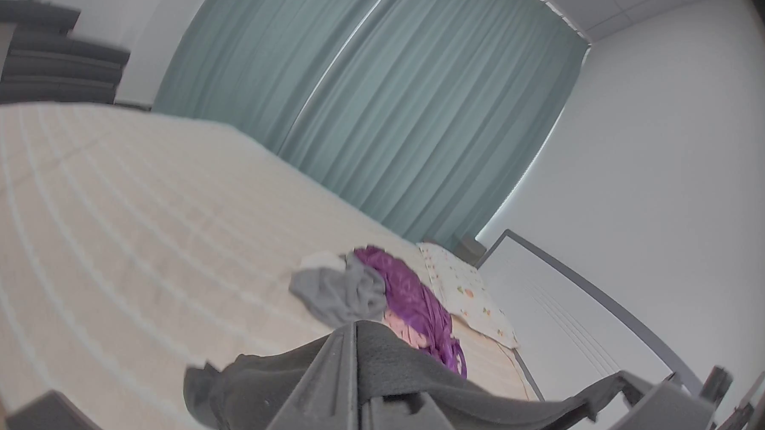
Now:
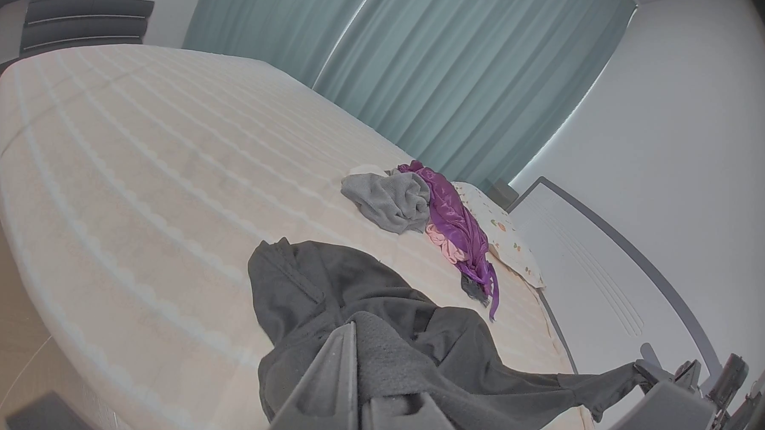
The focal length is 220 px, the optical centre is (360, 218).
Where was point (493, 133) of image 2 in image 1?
[456, 190]
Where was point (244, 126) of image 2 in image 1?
[190, 217]
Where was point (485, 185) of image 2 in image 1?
[452, 241]
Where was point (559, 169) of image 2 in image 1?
[524, 221]
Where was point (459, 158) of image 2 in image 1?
[426, 216]
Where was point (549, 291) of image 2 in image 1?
[523, 350]
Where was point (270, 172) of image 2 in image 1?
[210, 277]
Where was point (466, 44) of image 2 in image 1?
[426, 105]
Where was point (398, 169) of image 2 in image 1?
[354, 253]
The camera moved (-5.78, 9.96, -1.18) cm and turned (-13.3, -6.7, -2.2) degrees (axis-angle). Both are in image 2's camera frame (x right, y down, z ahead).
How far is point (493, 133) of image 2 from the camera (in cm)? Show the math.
Same point in image 1: (456, 190)
Lens distortion: too large to triangulate
Depth: about 144.0 cm
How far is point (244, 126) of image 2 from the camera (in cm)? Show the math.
Same point in image 1: (190, 217)
Lens distortion: too large to triangulate
Depth: about 46.4 cm
